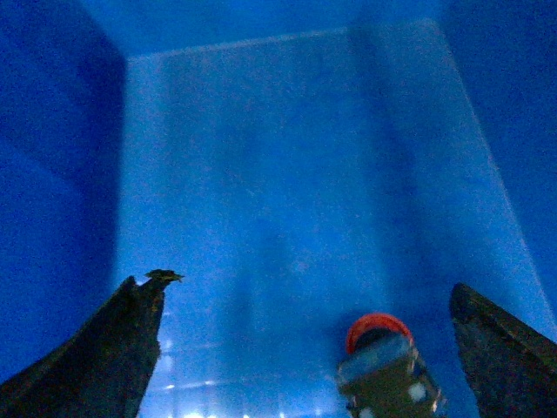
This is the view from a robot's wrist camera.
### From the fingertips, how far forward (along the gripper axis) is the blue bin at x=262, y=175? Give it in cm. No need to be exact.
18 cm.

### Should you shift left or right to be lined up with the blue bin at x=262, y=175?
Left.

